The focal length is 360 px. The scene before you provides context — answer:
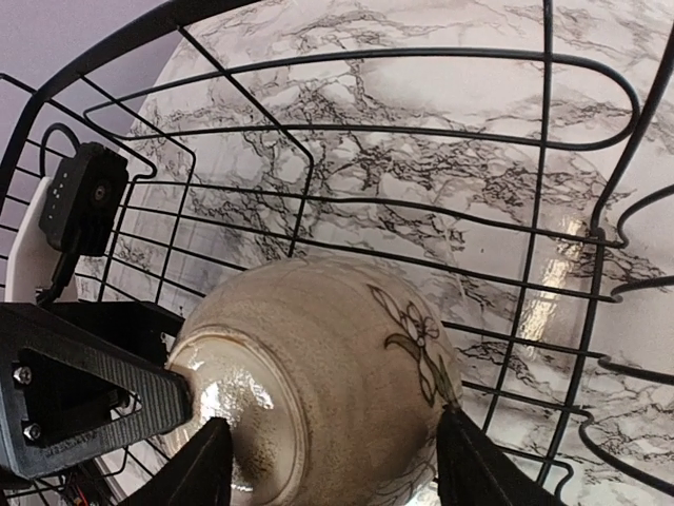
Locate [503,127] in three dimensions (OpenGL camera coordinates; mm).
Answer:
(107, 75, -194)

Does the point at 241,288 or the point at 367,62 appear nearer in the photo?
the point at 241,288

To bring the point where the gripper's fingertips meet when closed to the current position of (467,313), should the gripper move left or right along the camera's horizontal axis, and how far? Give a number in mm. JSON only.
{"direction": "right", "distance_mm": 73}

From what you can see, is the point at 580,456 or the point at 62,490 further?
the point at 62,490

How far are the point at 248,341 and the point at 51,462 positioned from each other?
0.09 m

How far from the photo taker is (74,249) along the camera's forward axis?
145mm

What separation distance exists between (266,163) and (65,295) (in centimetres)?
17.3

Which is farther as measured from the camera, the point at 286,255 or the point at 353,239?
the point at 286,255

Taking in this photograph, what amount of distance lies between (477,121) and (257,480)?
0.709 feet

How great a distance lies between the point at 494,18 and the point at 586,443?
0.28 metres

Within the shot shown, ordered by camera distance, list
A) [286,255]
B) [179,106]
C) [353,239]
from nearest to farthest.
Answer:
[353,239] → [286,255] → [179,106]

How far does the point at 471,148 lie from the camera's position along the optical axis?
0.20m

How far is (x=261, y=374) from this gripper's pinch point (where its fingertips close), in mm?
28

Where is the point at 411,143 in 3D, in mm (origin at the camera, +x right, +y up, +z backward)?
(53, 67, -220)

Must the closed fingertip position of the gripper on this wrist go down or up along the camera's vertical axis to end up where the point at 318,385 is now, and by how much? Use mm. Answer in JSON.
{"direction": "up", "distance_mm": 19}

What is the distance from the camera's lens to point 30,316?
94mm

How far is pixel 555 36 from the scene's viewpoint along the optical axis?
0.19 meters

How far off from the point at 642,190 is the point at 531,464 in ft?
0.53

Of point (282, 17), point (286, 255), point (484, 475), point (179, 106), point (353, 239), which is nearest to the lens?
point (484, 475)

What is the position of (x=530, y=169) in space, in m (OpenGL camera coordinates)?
(0.115, 0.046, -0.182)

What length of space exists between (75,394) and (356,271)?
0.461ft

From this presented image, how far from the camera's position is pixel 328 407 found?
83 millimetres

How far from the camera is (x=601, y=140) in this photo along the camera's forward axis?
0.16m

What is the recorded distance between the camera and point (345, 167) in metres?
0.24

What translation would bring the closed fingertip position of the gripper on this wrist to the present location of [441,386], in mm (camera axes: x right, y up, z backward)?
(34, 10, -9)

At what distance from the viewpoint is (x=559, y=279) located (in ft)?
0.54

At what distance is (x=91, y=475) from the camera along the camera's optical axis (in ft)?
0.98
